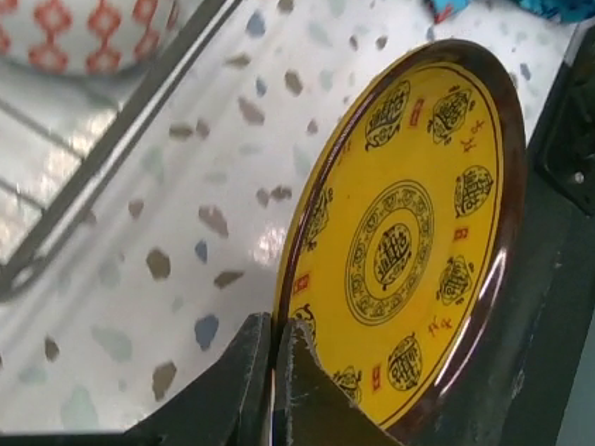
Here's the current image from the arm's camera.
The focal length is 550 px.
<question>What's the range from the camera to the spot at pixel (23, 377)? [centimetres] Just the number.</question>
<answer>24.2</answer>
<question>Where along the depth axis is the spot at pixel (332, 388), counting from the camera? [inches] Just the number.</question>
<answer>3.7</answer>
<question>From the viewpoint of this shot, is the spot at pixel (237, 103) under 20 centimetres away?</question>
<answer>Nope</answer>
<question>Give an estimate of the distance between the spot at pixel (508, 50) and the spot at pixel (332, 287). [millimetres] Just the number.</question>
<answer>369</answer>
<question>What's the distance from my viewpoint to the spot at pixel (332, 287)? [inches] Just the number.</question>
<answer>7.2</answer>
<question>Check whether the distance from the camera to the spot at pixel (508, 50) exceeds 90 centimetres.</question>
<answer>Nope</answer>
